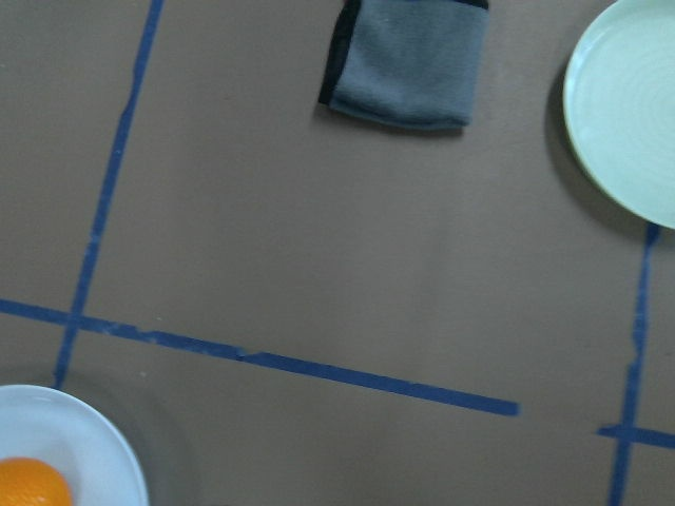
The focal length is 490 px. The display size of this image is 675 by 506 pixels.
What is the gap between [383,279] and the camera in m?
0.351

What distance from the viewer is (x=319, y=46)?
1.241 feet

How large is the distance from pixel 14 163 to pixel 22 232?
55 millimetres

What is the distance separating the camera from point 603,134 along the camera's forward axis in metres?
0.353

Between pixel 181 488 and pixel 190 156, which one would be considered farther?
pixel 190 156

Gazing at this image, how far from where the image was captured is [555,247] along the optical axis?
348 mm

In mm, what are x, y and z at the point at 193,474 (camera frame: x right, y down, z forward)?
(-101, 156, 339)

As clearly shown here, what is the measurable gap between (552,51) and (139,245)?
34.3cm

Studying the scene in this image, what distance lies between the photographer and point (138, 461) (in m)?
0.341

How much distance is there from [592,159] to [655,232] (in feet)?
0.225

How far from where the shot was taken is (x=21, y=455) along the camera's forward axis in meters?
0.341

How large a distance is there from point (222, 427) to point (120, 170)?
206 millimetres

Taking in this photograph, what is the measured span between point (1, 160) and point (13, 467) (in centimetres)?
22.6

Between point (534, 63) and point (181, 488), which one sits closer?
point (181, 488)

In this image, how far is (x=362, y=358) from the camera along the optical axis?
0.344 meters

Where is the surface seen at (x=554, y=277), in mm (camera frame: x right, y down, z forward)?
(152, 19, 345)

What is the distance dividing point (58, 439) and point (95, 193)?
7.03 inches

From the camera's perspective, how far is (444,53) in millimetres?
356

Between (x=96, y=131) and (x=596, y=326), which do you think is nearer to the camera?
(x=596, y=326)

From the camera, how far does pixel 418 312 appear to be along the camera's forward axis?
346 millimetres

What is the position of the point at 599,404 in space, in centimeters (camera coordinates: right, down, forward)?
(17.8, 10.4, 33.2)
